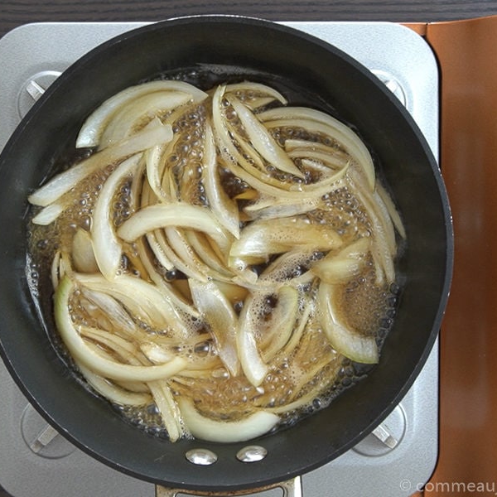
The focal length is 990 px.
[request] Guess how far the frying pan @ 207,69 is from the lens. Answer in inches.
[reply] 21.8 inches
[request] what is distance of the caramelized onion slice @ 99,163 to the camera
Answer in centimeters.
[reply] 54.6 centimeters
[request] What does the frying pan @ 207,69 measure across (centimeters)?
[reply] 25.1 centimeters
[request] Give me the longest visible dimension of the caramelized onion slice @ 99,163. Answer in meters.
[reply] 0.088 meters
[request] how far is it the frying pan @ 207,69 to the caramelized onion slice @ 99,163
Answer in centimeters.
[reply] 8.0 centimeters
